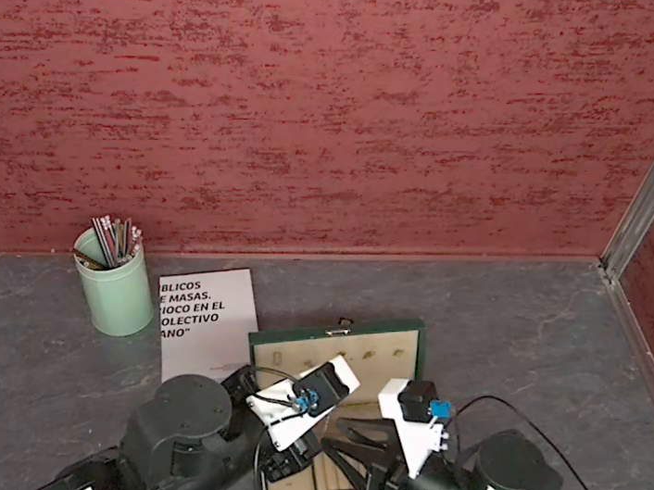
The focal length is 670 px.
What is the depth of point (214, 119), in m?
1.041
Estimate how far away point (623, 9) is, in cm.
91.4
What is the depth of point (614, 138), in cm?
107.6
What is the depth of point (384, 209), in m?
1.188
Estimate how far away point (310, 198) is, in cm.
116.7
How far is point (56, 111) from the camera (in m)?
1.039
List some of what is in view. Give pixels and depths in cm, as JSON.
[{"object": "coloured pencils bunch", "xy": [116, 241], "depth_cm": 106.3}, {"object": "mint green pencil cup", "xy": [119, 300], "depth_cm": 108.7}]
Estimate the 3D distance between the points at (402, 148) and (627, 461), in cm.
58.3
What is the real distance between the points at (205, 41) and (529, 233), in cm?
67.8
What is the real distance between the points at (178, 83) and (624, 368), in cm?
83.4
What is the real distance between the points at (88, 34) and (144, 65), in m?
0.086
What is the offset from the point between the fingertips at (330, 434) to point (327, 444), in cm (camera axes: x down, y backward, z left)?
0.6, 2.1, 0.5
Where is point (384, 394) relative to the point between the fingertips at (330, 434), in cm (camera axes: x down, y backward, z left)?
-5.4, 8.8, -4.3
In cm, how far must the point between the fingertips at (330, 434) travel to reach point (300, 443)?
16.1
